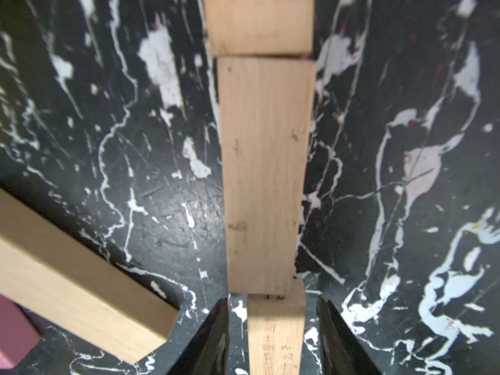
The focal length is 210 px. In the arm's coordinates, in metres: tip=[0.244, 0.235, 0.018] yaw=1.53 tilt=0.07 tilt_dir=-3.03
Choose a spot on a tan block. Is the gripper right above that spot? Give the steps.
Tan block: at (274, 341)
Going straight down, the gripper lands at: (276, 309)
Error right in the image ~ 0.000 m
Error up in the image ~ -0.005 m
Image right, in the arm's axes = (cos(yaw), sin(yaw)) = (cos(1.53), sin(1.53)) = (0.041, 0.999)
Image up, in the arm's axes = (-sin(yaw), cos(yaw)) = (-0.999, 0.041)
Move = error right * image right + error up * image up = 0.000 * (0.041, 0.999) + (-0.005) * (-0.999, 0.041) = (0.005, 0.000) m
Target = tip + move = (0.244, 0.235) + (0.005, 0.000) = (0.249, 0.235) m
Length of the move = sqrt(0.005**2 + 0.000**2) = 0.005 m
Lined up (within 0.02 m)? 0.005 < 0.02, so yes
